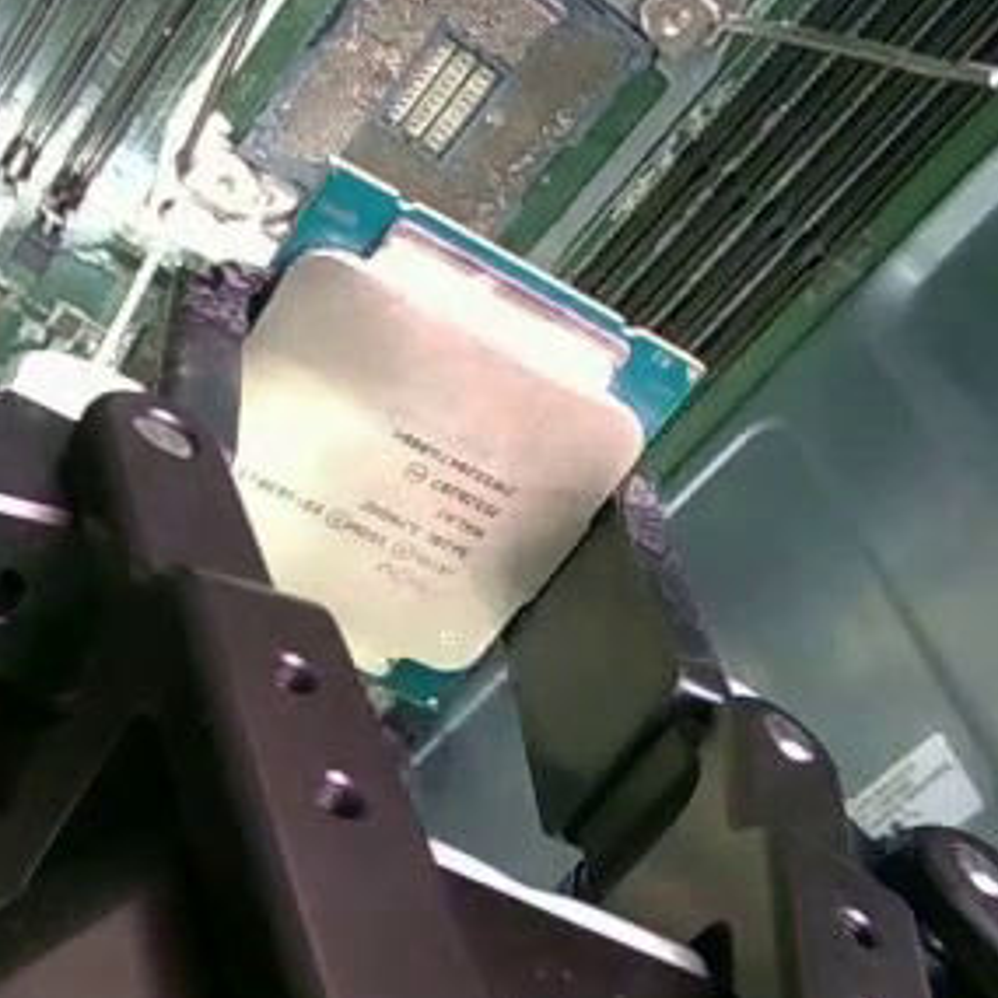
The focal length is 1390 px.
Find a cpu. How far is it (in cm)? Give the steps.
Pixel: (446, 449)
Opposite edges: (245, 336), (575, 542)
Apparent size = sqrt((575 - 245)^2 + (542 - 336)^2) = 389 px
Physical size: about 4.3 cm
Distance = focal length * physical size / apparent size = 1390 * 4.3 / 389 = 15.4 cm
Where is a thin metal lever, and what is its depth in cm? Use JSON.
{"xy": [866, 50], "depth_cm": 24.6}
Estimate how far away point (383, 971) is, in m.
0.07
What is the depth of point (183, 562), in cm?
9.7
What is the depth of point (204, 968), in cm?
7.2
